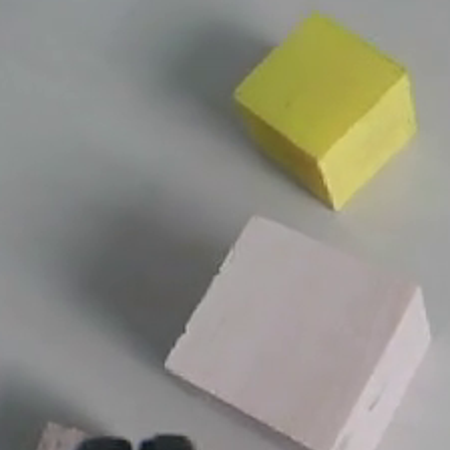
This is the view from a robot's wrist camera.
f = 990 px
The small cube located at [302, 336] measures 10.4 cm across.
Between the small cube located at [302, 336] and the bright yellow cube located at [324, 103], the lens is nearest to the small cube.
